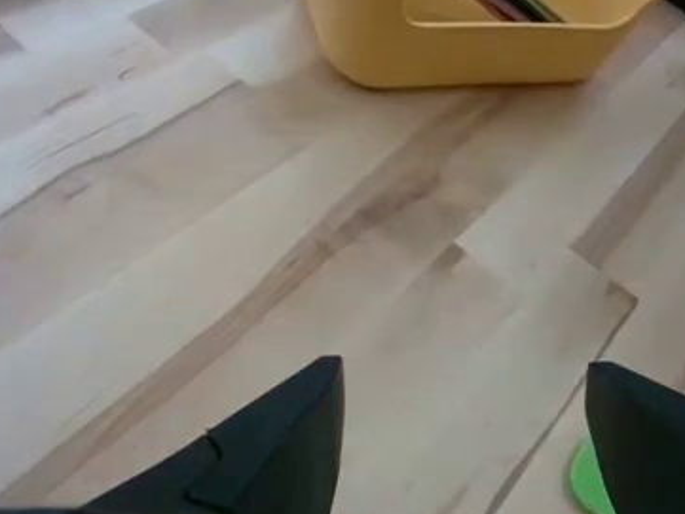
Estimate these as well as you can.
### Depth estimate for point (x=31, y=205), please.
10.8 in

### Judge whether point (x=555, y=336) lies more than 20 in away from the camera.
no

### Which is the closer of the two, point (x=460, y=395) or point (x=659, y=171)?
point (x=460, y=395)

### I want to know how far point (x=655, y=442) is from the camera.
3.0 in

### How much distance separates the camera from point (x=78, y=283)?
10.1 in

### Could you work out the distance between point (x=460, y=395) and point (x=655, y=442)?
7.0 in

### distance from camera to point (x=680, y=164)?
14.0 in

